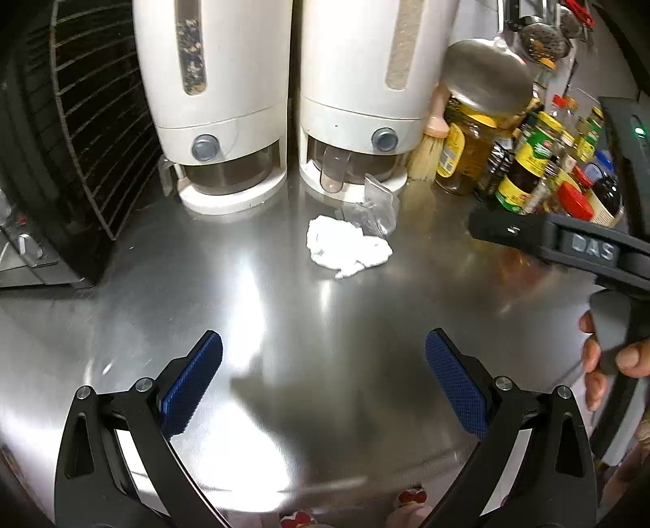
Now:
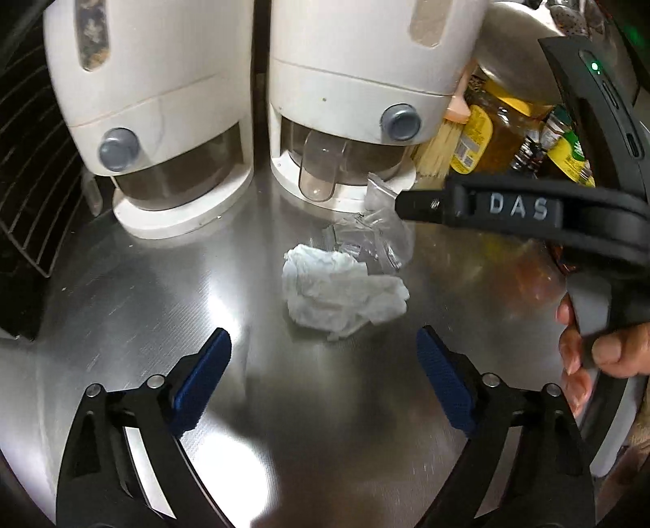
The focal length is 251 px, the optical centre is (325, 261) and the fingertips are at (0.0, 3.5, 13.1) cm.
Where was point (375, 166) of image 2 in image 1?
[372, 170]
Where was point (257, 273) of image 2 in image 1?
[283, 254]
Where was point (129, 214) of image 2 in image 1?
[193, 196]
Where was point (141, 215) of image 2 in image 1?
[202, 197]
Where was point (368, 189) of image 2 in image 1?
[366, 184]
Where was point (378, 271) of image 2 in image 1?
[371, 234]
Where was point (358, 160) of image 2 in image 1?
[360, 166]
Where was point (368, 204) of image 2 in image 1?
[366, 195]
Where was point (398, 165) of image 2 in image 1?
[392, 171]
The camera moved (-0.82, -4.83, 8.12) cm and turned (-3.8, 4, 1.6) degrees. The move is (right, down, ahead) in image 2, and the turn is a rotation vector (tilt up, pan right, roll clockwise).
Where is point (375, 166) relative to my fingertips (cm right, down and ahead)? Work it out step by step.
In image 1: (372, 170)
Lens distortion: small
Corrected for the turn = (372, 170) rotated by (3.8, -4, -1.6) degrees = (352, 151)
Parallax in x = 352 - 375 = -23 px
Pixels from centre = 352 - 325 = 27 px
Depth = (focal length × move right - pixels from centre × move ahead) / parallax = (251 × (-0.82) - 27 × 8.12) / (-23) = (-205.82 - 219.24) / (-23) = -425.06 / (-23) = 18.5 cm
Right of the camera ≈ 4.0 cm
Down from the camera ≈ -7.5 cm
From the fingertips = (right, down, depth) - fingertips = (4.0, -7.5, 18.5) - (0.0, 3.5, 13.1) = (4.0, -11.0, 5.4) cm
Between the fingers? no
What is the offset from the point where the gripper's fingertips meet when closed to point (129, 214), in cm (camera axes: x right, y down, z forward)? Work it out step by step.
In image 1: (193, 196)
Lens distortion: too large to triangulate
Estimated depth ≈ 16.7 cm
Right of the camera ≈ -17.1 cm
Down from the camera ≈ -4.1 cm
From the fingertips = (right, down, depth) - fingertips = (-17.1, -4.1, 16.7) - (0.0, 3.5, 13.1) = (-17.1, -7.6, 3.6) cm
Between the fingers? no
